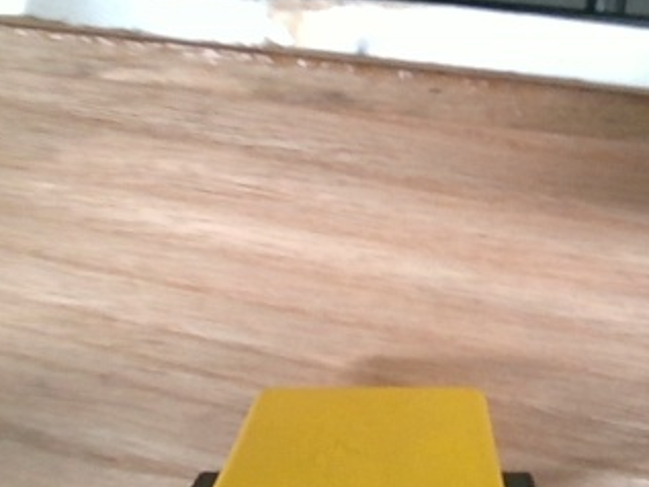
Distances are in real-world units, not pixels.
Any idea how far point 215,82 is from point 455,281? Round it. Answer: 7 cm
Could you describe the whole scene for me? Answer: A light brown wooden surface with streaky grain fills most of the view, looking a bit blurred. At the bottom is a smooth yellow shape with slanted sides and small black parts on either side of it. Along the top runs a bright white strip, with something dark beyond it in the right corner.
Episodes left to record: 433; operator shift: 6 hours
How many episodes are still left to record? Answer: 433 episodes
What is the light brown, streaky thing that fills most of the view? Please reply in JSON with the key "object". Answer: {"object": "wooden surface"}
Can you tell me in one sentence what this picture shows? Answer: A slightly blurry view of a wooden surface, with a plain yellow, flat-topped object poking in at the bottom and a white strip along the top.
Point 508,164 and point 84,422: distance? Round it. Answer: 13 cm
